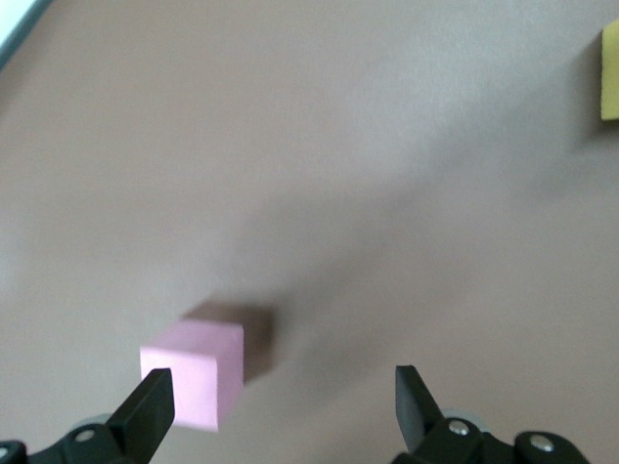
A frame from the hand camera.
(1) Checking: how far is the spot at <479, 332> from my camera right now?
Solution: 29.6 centimeters from the camera.
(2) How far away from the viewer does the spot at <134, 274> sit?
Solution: I'd estimate 34.3 centimeters.
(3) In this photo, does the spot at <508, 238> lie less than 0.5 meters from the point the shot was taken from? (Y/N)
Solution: Y.
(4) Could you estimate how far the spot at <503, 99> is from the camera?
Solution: 26.5 centimeters or so.
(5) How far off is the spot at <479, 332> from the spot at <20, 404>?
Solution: About 46.1 centimeters apart.
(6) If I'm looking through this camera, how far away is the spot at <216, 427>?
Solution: I'd estimate 28.3 centimeters.
